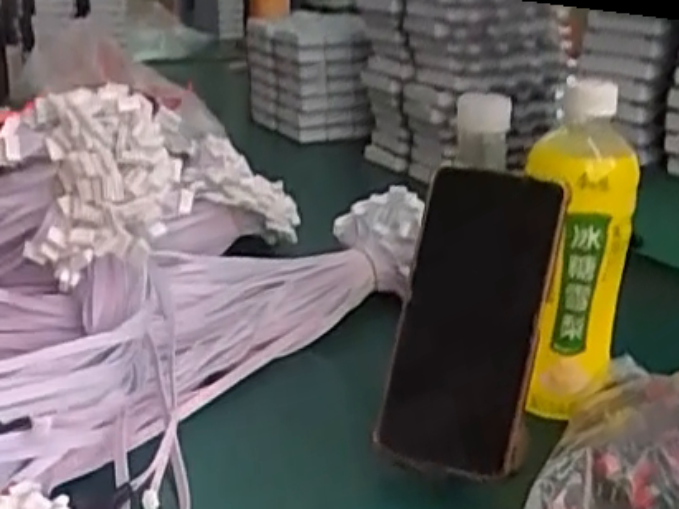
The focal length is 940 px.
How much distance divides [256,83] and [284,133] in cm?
13.6

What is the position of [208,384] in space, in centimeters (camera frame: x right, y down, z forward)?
(-8.3, 8.3, 60.1)

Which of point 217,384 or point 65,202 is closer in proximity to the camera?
point 65,202

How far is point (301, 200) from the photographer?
84.6 cm

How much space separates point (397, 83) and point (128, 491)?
0.642m

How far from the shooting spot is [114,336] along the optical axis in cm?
53.3

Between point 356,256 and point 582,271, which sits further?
point 356,256

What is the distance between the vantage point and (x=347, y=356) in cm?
68.1

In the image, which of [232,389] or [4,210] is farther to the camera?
[232,389]

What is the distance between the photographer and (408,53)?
103.2cm

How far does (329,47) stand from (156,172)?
2.217 feet

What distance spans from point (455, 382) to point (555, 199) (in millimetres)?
114

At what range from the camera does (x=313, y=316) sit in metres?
0.674

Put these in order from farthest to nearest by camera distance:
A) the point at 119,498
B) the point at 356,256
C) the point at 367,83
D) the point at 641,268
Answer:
the point at 367,83 > the point at 641,268 > the point at 356,256 > the point at 119,498

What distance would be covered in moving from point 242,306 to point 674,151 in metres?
0.365

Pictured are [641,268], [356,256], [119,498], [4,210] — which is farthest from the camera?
[641,268]

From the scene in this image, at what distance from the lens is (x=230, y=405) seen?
1.972 ft

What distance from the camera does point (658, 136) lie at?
0.753 metres

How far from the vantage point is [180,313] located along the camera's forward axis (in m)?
0.626

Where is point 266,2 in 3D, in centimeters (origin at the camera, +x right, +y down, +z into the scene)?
(-10.5, -36.3, 135.8)

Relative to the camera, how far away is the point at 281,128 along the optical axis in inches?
54.99

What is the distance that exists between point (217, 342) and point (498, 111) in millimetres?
237

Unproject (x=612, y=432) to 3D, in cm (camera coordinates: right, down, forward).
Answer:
(14.1, 9.2, 49.2)
